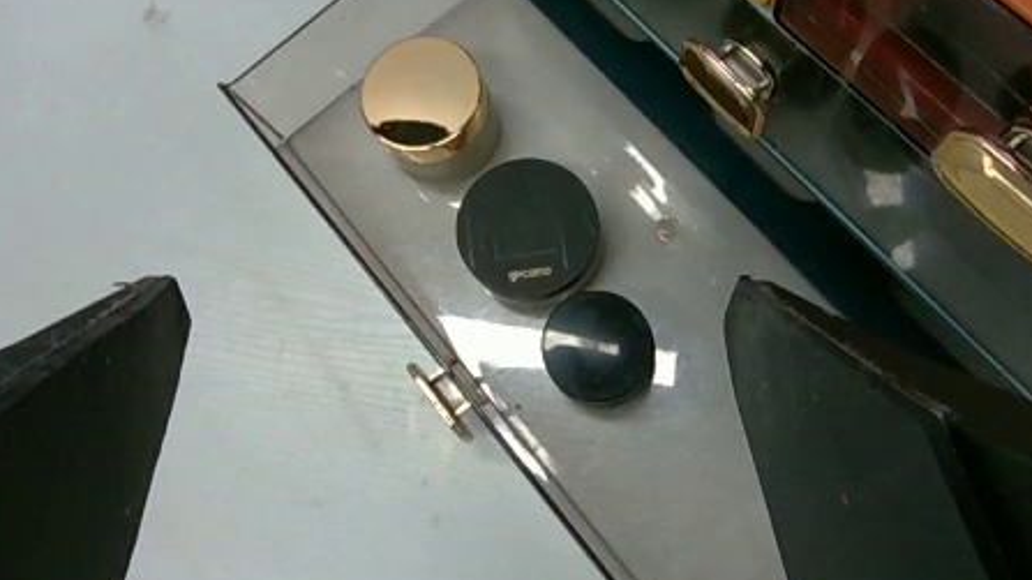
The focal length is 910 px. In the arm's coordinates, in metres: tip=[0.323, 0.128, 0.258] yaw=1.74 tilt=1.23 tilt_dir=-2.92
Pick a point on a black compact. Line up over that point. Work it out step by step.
Black compact: pixel (532, 232)
Going straight down, the gripper lands at: (552, 436)
Gap right in the picture ≈ -0.004 m
Gap up in the picture ≈ 0.082 m
Picture right, in the arm's axes = (cos(yaw), sin(yaw)) = (cos(1.74), sin(1.74)) = (-0.168, 0.986)
Picture up, in the arm's axes = (-sin(yaw), cos(yaw)) = (-0.986, -0.168)
Move = gap right × picture right + gap up × picture up = -0.004 × (-0.168, 0.986) + 0.082 × (-0.986, -0.168) = (-0.080, -0.018) m
New position = tip + move = (0.323, 0.128) + (-0.080, -0.018) = (0.243, 0.110) m
Length of the move = √((-0.080)² + (-0.018)²) = 0.082 m
Already lined up (within 0.02 m)? 0.082 ≥ 0.02, so no
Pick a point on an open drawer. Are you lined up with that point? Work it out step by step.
Open drawer: pixel (709, 518)
Going straight down, the gripper lands at: (552, 436)
Gap right in the picture ≈ 0.062 m
Gap up in the picture ≈ -0.033 m
Picture right, in the arm's axes = (cos(yaw), sin(yaw)) = (cos(1.74), sin(1.74)) = (-0.168, 0.986)
Picture up, in the arm's axes = (-sin(yaw), cos(yaw)) = (-0.986, -0.168)
Move = gap right × picture right + gap up × picture up = 0.062 × (-0.168, 0.986) + (-0.033) × (-0.986, -0.168) = (0.022, 0.067) m
New position = tip + move = (0.323, 0.128) + (0.022, 0.067) = (0.345, 0.195) m
Length of the move = √(0.022² + 0.067²) = 0.071 m
Lined up (within 0.02 m)? 0.071 ≥ 0.02, so no
